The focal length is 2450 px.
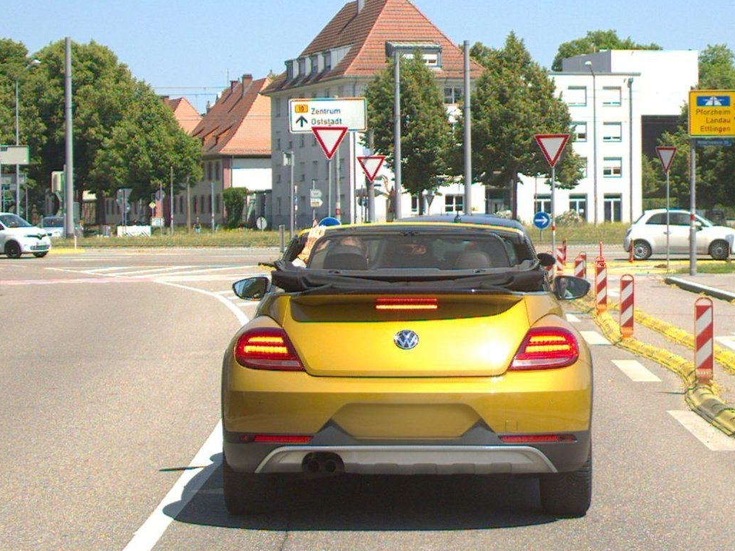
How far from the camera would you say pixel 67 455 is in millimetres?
15400

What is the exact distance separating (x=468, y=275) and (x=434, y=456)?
1.74 meters

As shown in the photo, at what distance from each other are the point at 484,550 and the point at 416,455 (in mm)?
545

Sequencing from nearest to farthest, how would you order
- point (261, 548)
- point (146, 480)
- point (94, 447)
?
1. point (261, 548)
2. point (146, 480)
3. point (94, 447)

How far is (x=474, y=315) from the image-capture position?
442 inches

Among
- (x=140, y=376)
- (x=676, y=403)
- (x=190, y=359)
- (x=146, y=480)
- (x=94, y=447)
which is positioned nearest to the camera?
(x=146, y=480)

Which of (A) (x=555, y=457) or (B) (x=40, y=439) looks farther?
(B) (x=40, y=439)

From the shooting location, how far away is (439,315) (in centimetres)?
1126

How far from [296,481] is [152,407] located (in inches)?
321

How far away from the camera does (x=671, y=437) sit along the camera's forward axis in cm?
1609

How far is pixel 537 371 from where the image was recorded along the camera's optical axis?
440 inches

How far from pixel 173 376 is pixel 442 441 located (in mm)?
11785

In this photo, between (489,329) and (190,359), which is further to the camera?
(190,359)

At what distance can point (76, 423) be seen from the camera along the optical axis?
17.7 metres

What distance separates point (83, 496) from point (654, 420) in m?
5.63

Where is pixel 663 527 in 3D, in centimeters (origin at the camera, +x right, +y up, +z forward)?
(143, -121, 1179)

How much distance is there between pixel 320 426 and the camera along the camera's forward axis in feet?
35.9

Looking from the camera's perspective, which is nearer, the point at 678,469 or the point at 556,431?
the point at 556,431

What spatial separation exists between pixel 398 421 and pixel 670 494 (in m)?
2.68

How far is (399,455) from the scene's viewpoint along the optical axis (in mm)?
10906

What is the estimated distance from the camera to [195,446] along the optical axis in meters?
15.7

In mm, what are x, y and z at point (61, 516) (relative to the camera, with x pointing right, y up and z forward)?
(-1532, -1199, 12358)

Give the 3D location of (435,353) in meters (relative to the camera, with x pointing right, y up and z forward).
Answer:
(0.31, -0.35, 11.01)
